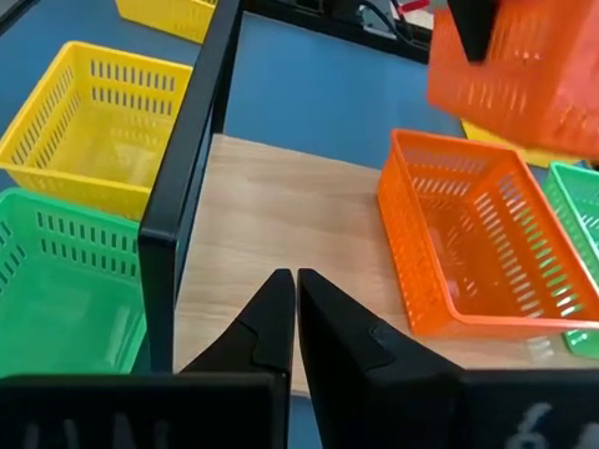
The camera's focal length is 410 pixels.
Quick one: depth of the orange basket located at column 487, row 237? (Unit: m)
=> About 0.33 meters
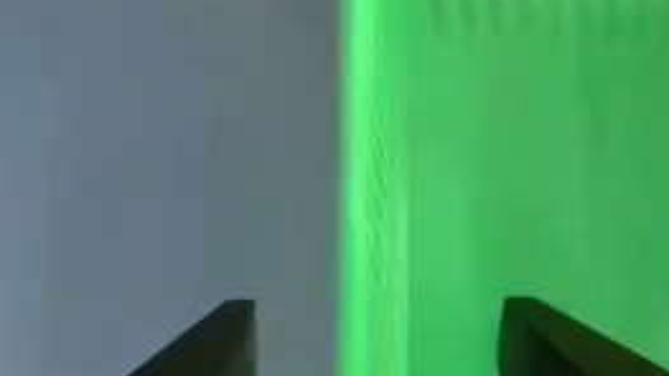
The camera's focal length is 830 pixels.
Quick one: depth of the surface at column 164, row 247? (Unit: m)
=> About 0.21 meters
